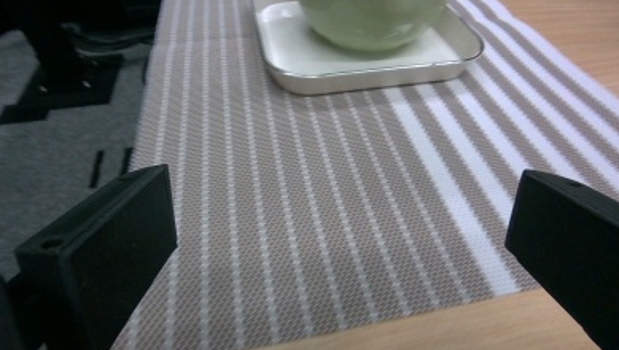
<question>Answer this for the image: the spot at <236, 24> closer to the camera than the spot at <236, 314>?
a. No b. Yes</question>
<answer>a</answer>
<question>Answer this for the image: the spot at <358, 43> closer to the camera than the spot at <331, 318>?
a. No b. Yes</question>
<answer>a</answer>
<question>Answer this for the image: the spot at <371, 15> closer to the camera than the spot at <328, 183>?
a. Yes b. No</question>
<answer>b</answer>
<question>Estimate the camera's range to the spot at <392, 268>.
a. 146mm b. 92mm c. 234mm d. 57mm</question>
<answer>a</answer>
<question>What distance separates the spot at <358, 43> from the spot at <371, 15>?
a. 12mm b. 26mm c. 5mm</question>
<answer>b</answer>
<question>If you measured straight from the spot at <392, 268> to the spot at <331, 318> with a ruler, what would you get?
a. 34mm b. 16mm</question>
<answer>a</answer>
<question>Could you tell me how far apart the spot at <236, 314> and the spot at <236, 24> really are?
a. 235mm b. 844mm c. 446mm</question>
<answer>a</answer>
